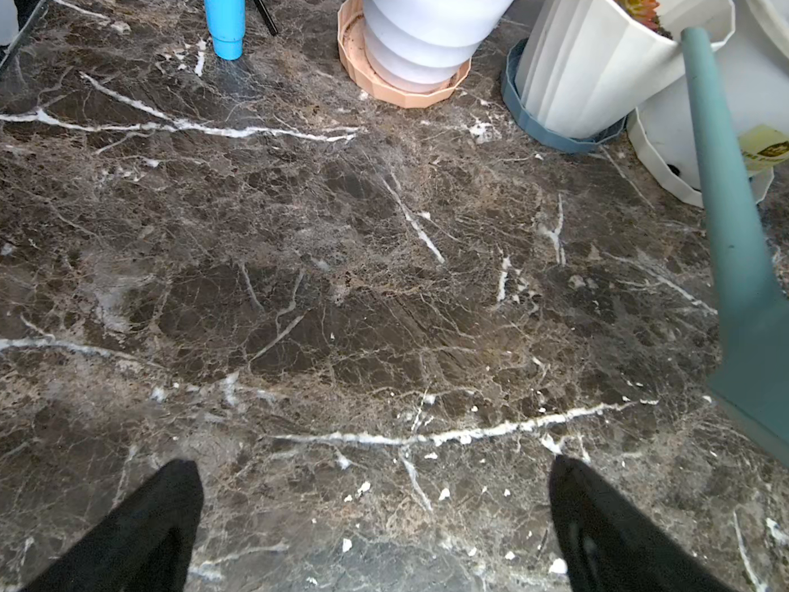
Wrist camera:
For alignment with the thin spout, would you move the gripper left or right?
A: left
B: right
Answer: B
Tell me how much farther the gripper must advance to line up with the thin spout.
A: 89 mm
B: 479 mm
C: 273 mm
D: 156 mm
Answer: A
